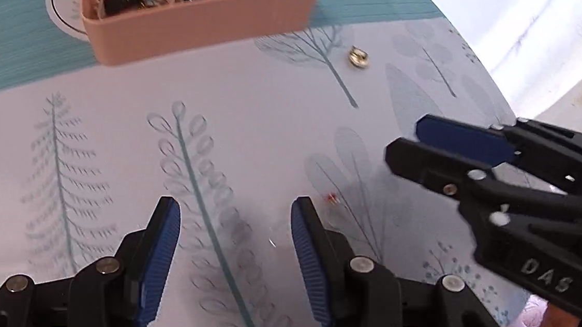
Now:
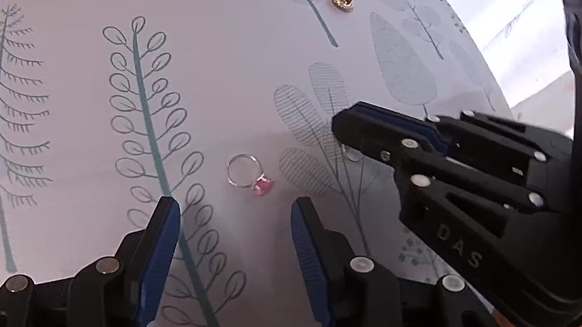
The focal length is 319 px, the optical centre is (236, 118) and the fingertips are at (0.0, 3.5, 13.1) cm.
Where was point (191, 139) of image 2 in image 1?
[238, 213]
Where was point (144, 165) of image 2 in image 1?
[201, 239]
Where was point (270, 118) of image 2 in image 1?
[303, 187]
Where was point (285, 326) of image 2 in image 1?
out of view
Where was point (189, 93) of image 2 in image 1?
[232, 172]
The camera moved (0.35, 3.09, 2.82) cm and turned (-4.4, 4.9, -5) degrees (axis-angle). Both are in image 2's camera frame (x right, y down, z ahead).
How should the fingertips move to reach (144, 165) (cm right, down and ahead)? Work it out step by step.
Same point in image 1: (201, 239)
Lens distortion: too large to triangulate
Depth by eye ≈ 14.7 cm
Right of the camera ≈ -4.4 cm
Down from the camera ≈ 2.3 cm
Offset = (right, down, depth) − fingertips = (-4.4, 2.3, 14.7) − (0.0, 3.5, 13.1) = (-4.4, -1.2, 1.6) cm
Would the fingertips close on that exact spot? no
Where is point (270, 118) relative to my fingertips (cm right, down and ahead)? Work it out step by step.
Same point in image 1: (303, 187)
Lens distortion: small
With the camera's turn undone = (303, 187) rotated by (4.4, -4.9, 5) degrees = (269, 165)
Shift in y = 165 − 118 = 47 px
Pixels from centre = 165 − 118 = 47 px
Depth = (focal length × move down − pixels from centre × move ahead) / shift = (319 × 3.09 − 47 × 2.82) / 47 = (985.71 − 132.54) / 47 = 853.17 / 47 = 18.2 cm
Right of the camera = (x − centre x) × depth / focal length = (270 − 236) × 18.2 / 319 = 1.9 cm
Down from the camera = (y − centre y) × depth / focal length = (118 − 118) × 18.2 / 319 = 0.0 cm
Offset = (right, down, depth) − fingertips = (1.9, 0.0, 18.2) − (0.0, 3.5, 13.1) = (1.9, -3.5, 5.1) cm
Would the fingertips close on that exact spot? no
